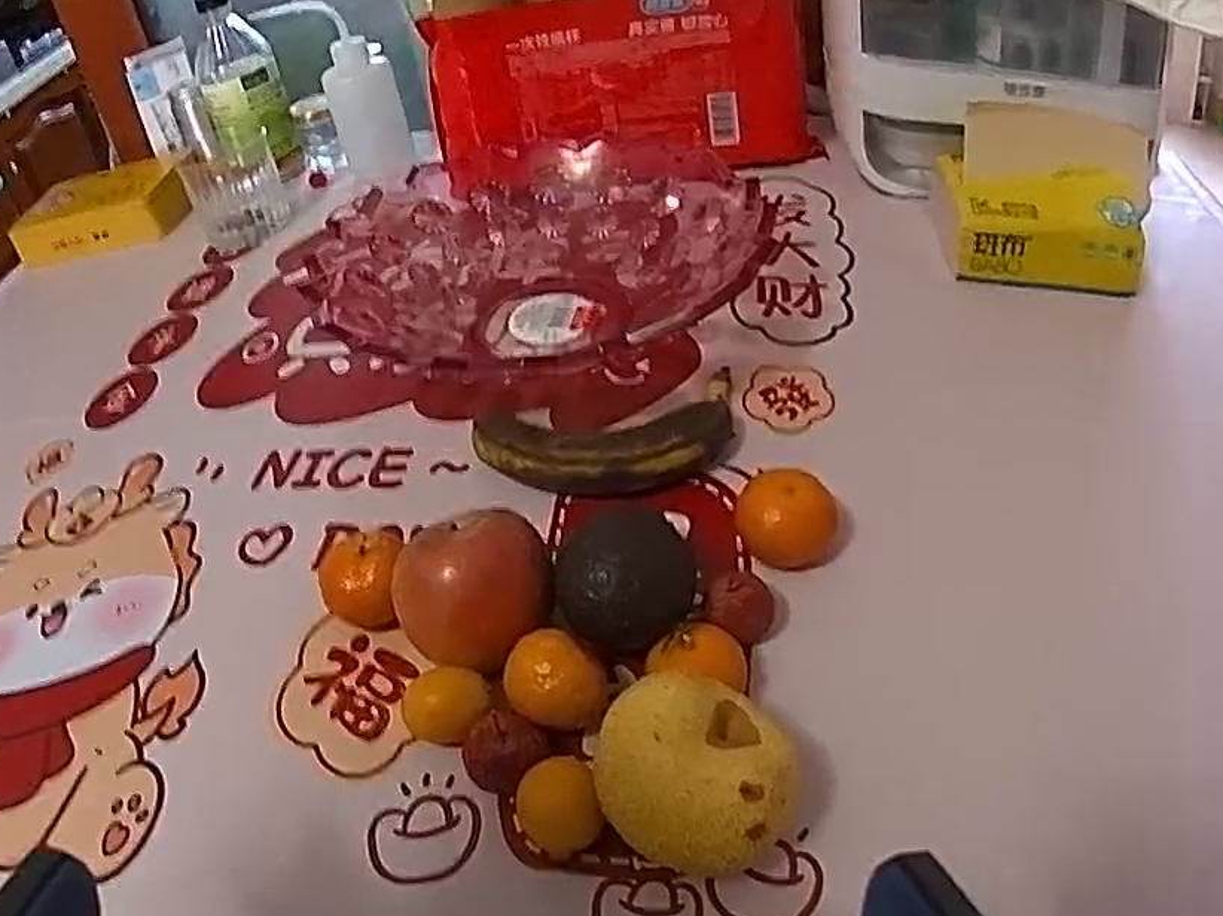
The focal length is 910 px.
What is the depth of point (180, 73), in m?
0.772
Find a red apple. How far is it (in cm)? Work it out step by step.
Position in the image: (473, 579)
Edge pixels: (393, 591), (551, 591)
Size in pixels = 551 - 393 = 158 px
Real size ≈ 6.4 cm
Depth = focal length · real size / size in pixels = 910 · 6.4 / 158 = 36.9 cm
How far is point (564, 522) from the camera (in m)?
0.434
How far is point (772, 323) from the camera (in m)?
0.502
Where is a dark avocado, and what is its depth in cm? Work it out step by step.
Position in the image: (622, 579)
Edge pixels: (570, 626), (678, 532)
Size in pixels = √((678 - 570)² + (626 - 532)²) = 143 px
Real size ≈ 5.7 cm
Depth = focal length · real size / size in pixels = 910 · 5.7 / 143 = 36.3 cm
